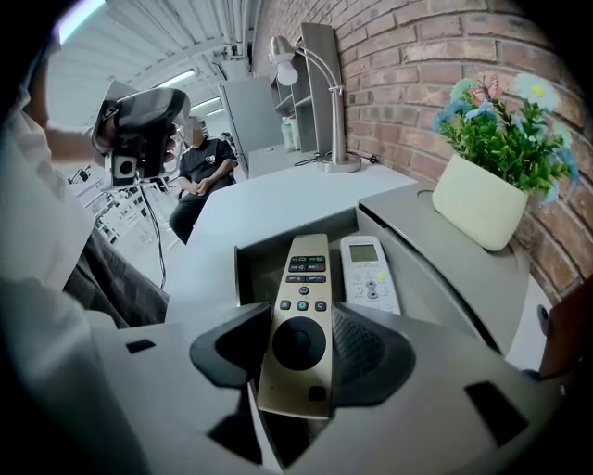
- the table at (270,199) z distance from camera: 13 in
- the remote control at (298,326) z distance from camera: 4 in
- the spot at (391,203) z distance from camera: 7 in
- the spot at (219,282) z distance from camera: 7 in
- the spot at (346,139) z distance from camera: 22 in
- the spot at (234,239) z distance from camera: 9 in
